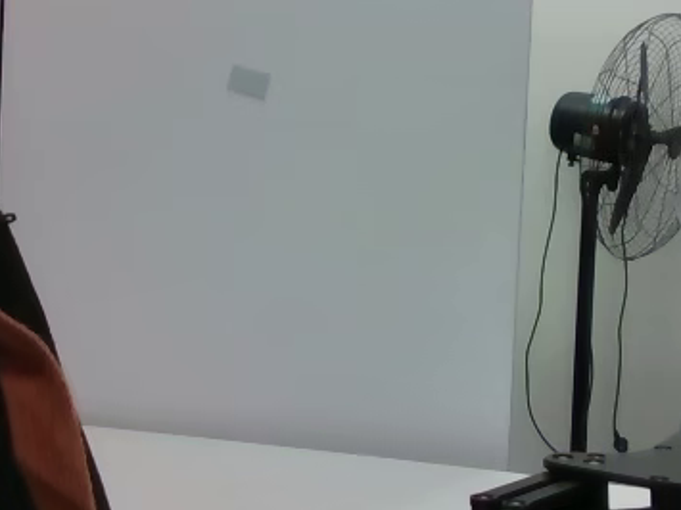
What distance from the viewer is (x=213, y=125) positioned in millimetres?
852

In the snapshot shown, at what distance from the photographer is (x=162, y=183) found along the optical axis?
2.845ft

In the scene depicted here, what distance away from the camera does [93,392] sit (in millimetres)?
899

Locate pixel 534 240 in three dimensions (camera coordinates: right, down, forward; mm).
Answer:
(454, -34, 2739)

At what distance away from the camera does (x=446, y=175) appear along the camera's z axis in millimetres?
819

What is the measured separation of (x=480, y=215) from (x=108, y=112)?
0.287 meters

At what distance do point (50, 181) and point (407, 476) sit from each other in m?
0.346

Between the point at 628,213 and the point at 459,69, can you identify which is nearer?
the point at 459,69

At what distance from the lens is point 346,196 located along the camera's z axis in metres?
0.837

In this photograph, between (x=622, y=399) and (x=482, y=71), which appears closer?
(x=482, y=71)

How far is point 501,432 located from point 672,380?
1904mm

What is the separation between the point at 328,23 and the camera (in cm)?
82.4

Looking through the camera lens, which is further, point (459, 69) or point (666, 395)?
point (666, 395)

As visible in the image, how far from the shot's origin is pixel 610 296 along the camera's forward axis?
8.671 ft

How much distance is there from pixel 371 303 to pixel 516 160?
14.7cm

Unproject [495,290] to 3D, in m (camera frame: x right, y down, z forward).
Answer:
(0.109, 0.025, 0.822)

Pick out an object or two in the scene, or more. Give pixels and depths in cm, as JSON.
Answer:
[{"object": "standing fan", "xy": [645, 133], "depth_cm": 253.0}]

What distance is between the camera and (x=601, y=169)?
260.7cm
